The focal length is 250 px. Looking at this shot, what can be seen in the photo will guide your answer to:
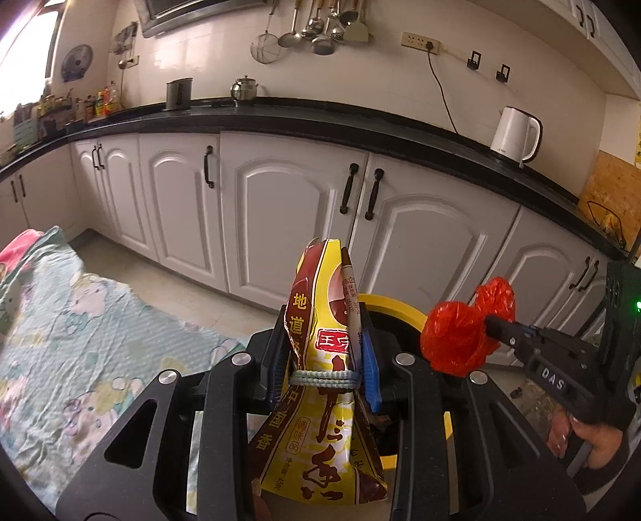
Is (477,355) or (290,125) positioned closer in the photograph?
(477,355)

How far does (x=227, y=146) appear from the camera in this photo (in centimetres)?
57.4

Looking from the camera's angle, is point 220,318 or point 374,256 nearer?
point 374,256

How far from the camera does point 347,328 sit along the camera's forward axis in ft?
0.304

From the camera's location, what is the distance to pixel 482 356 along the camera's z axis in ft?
0.466

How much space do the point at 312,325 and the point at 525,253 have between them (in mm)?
681

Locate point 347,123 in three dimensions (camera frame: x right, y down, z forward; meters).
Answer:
(0.061, -0.295, 0.495)

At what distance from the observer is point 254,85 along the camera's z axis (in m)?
0.869

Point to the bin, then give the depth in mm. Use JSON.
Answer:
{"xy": [401, 317], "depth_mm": 383}

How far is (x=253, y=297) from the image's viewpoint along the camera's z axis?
866 mm

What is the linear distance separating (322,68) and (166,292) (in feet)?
3.960

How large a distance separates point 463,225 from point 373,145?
0.284 m

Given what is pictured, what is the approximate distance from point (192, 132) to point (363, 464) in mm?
759

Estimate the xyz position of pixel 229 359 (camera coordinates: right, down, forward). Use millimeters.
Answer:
(-31, 36, 75)

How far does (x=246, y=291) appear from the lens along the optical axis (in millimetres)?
861

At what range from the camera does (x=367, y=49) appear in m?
0.750

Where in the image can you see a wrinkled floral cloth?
(80, 341)

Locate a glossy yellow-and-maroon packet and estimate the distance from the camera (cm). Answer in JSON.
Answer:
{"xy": [325, 421], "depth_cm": 7.3}

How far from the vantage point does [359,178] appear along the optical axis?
53.7 cm

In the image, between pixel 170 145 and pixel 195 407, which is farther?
pixel 170 145
